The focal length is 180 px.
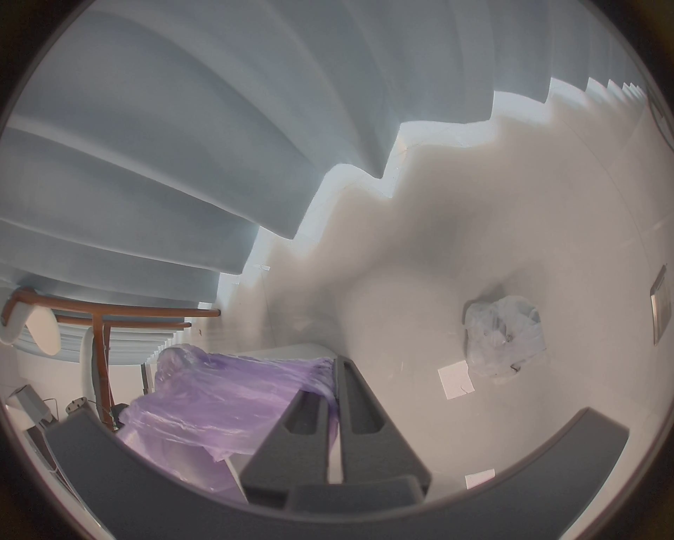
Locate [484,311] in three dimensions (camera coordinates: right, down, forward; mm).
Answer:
(184, 51, 183)

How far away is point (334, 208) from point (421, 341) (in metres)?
0.306

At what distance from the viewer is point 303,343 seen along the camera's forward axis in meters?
0.361

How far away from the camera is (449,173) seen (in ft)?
0.862

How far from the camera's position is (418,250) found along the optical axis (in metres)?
0.274

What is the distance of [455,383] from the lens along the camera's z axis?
207mm

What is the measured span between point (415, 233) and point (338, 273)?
0.157 meters

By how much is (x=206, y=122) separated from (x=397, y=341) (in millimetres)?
413

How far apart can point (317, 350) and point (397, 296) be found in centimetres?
18.2

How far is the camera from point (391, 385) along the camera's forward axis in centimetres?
25.5

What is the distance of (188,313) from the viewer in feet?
1.524

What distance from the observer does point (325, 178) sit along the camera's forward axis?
0.360m

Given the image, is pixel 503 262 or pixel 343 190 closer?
pixel 503 262

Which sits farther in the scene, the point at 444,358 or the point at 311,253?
the point at 311,253

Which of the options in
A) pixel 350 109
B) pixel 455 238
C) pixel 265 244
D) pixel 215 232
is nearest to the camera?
pixel 350 109

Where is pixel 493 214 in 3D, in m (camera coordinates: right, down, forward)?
(0.241, -0.085, 0.217)

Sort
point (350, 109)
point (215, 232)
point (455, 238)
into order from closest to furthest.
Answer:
point (350, 109) → point (455, 238) → point (215, 232)

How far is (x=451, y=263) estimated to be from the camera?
9.62 inches

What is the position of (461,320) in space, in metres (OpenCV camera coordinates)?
(0.178, 0.071, 0.222)

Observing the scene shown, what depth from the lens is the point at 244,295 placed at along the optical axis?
19.51 inches

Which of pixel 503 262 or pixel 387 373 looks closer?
pixel 503 262

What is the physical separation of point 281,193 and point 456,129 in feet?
1.203

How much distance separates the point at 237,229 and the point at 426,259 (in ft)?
1.319
